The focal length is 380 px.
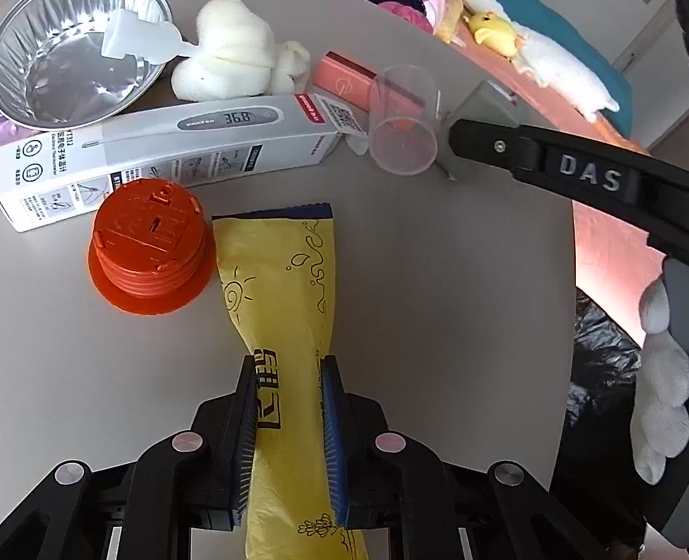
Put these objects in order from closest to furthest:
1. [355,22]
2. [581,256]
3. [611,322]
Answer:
[355,22] → [611,322] → [581,256]

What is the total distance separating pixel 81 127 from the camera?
0.110 metres

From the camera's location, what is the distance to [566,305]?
0.217m

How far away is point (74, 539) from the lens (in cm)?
4.3

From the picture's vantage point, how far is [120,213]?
100 millimetres

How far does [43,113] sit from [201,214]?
0.101 m

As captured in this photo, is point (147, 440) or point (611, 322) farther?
point (611, 322)

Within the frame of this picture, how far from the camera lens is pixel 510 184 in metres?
0.245

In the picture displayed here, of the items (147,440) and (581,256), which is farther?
(581,256)

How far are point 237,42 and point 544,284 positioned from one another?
0.689 ft

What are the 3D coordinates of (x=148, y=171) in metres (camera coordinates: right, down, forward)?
(-0.071, -0.041, 0.124)

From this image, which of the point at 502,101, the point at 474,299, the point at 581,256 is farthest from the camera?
the point at 581,256

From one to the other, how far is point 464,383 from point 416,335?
0.032m

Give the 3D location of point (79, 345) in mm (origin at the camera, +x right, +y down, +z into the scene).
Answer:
(-90, 23, 108)

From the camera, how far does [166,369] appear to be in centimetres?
11.8

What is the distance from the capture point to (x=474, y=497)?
68 mm

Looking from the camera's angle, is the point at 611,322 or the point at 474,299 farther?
the point at 611,322

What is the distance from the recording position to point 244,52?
13.0cm

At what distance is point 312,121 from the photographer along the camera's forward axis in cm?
15.6

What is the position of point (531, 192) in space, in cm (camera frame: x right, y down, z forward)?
(13.9, -6.3, 25.4)

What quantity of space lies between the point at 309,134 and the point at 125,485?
0.142 m

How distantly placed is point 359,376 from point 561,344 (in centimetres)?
13.7
